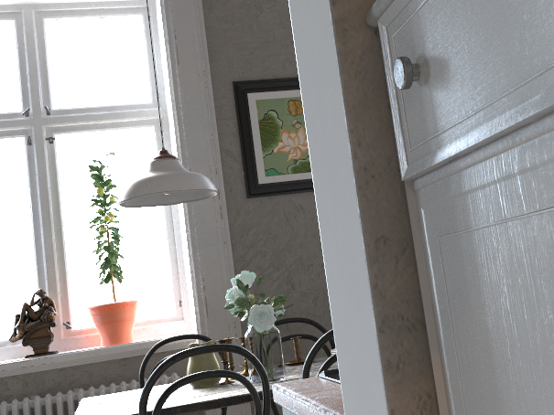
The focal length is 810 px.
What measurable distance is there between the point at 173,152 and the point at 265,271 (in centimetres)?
82

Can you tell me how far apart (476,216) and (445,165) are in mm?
63

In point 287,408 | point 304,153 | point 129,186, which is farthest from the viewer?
point 304,153

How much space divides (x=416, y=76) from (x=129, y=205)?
2.68m

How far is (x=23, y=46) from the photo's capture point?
14.7ft

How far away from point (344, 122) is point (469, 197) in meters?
0.19

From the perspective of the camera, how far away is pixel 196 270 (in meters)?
4.07

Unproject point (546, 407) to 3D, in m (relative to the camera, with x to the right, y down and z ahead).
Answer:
(0.18, 0.13, 0.54)

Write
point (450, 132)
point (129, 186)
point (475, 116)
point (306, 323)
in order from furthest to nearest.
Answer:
point (306, 323) > point (129, 186) > point (450, 132) > point (475, 116)

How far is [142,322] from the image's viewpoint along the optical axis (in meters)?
4.41

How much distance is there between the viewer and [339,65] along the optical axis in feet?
2.55

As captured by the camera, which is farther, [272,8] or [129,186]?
[272,8]

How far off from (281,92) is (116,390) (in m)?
1.70

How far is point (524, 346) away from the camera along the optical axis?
56 cm

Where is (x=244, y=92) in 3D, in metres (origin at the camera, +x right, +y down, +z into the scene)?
(-0.17, -0.60, 4.24)

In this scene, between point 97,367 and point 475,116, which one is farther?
point 97,367

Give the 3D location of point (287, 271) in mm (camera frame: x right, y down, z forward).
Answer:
(59, 327, 4171)

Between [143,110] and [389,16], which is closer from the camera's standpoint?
[389,16]

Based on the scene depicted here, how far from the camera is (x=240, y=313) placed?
308cm

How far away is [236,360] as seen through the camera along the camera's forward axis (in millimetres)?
4044

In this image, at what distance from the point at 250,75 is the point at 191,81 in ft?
1.02

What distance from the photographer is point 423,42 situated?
2.17ft

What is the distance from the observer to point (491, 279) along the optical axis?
0.60 meters
